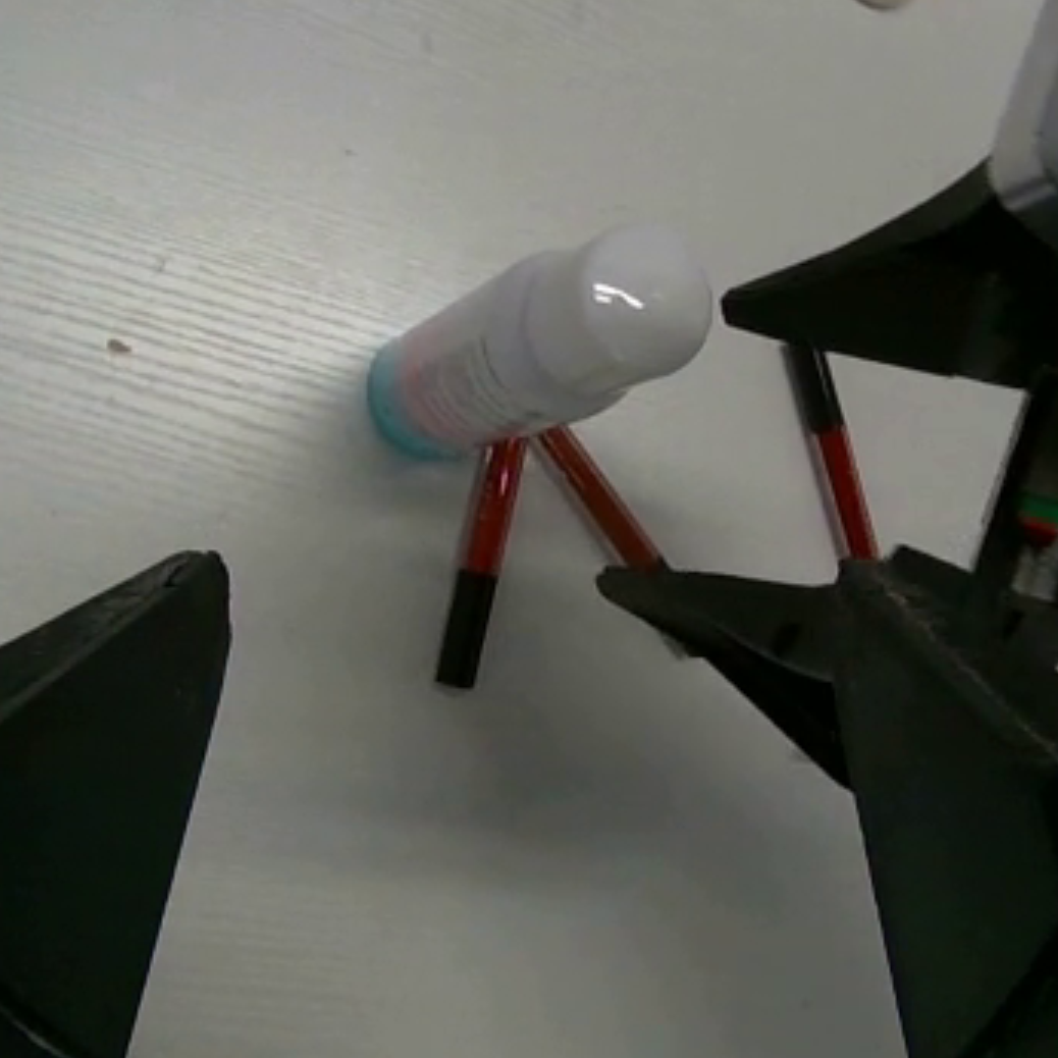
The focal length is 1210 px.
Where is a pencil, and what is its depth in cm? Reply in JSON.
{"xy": [499, 475], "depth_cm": 41.1}
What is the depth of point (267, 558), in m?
0.383
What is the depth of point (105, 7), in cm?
38.0
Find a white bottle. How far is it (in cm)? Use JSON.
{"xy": [533, 353], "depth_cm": 28.8}
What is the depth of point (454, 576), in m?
0.408
